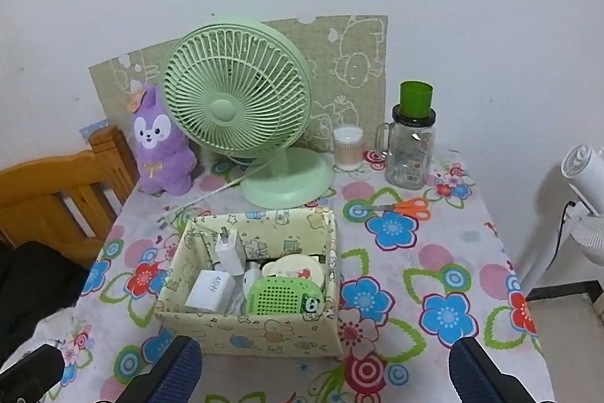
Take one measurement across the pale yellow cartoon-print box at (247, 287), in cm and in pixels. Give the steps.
Actual size: about 17.7 cm
Opposite edges: (246, 212), (249, 355)
Size in the image = sqrt((249 - 246)^2 + (355 - 212)^2) = 143 px
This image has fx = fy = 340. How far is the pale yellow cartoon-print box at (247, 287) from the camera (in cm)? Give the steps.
Depth = focal length * actual size / size in the image = 340 * 17.7 / 143 = 42.1 cm
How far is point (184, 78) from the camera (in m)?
0.35
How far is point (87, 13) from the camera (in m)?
0.40
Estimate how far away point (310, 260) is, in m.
0.44
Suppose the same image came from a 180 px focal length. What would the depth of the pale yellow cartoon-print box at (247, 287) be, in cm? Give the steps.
Depth = focal length * actual size / size in the image = 180 * 17.7 / 143 = 22.3 cm
